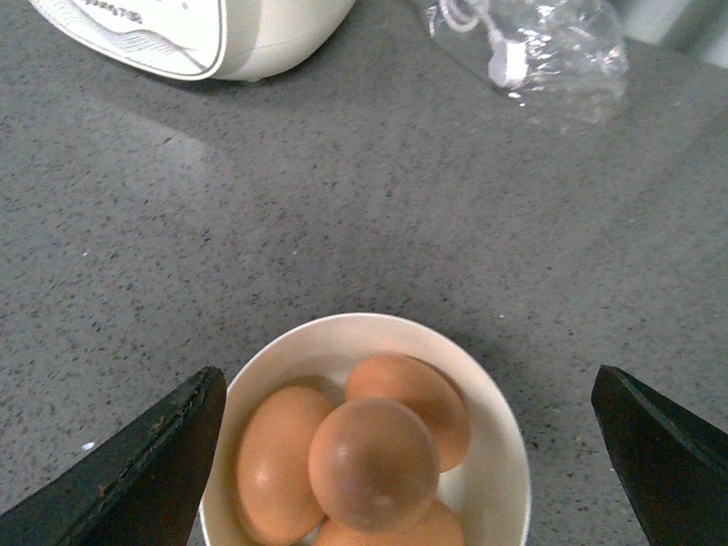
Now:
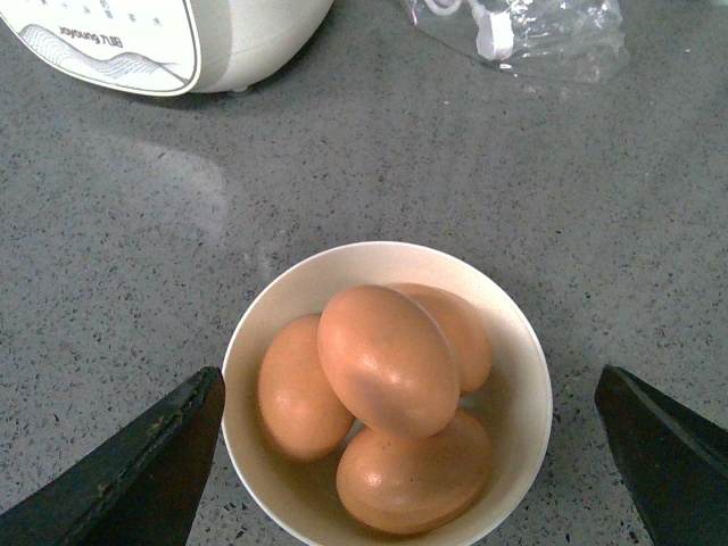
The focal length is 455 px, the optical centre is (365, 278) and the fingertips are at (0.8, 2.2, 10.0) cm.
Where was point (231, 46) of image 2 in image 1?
[255, 40]
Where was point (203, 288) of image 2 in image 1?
[207, 286]
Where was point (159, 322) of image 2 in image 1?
[162, 317]
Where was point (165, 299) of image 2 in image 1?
[168, 294]
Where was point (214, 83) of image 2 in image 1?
[231, 73]
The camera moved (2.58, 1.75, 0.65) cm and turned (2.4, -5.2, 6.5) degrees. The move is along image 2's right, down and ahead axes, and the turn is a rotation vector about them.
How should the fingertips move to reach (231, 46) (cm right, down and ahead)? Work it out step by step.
Match in image 1: (255, 40)
Lens distortion: small
Without the rotation = (255, 40) rotated by (-2.4, 5.2, -6.5) degrees = (276, 79)
Shift in x = 276 - 231 = 45 px
Pixels from centre = 276 - 365 = -89 px
Depth = (focal length * move right - pixels from centre * move ahead) / shift = (455 * 2.58 - (-89) * 0.65) / 45 = (1173.9 - (-57.85)) / 45 = 1231.75 / 45 = 27.4 cm
Right of the camera ~ -8.1 cm
Down from the camera ~ -14.2 cm
From the fingertips = (right, down, depth) - fingertips = (-8.1, -14.2, 27.4) - (0.8, 2.2, 10.0) = (-8.9, -16.4, 17.4) cm
Between the fingers? no
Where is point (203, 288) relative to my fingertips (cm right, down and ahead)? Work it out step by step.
Match in image 1: (207, 286)
Lens distortion: small
Without the rotation = (207, 286) rotated by (-2.4, 5.2, -6.5) degrees = (255, 320)
Shift in x = 255 - 203 = 52 px
Pixels from centre = 255 - 365 = -110 px
Depth = (focal length * move right - pixels from centre * move ahead) / shift = (455 * 2.58 - (-110) * 0.65) / 52 = (1173.9 - (-71.5)) / 52 = 1245.4 / 52 = 24.0 cm
Right of the camera = (x - centre x) * depth / focal length = (203 - 365) * 24.0 / 455 = -8.5 cm
Down from the camera = (y - centre y) * depth / focal length = (288 - 278) * 24.0 / 455 = 0.5 cm
From the fingertips = (right, down, depth) - fingertips = (-8.5, 0.5, 24.0) - (0.8, 2.2, 10.0) = (-9.3, -1.7, 14.0) cm
Between the fingers? no
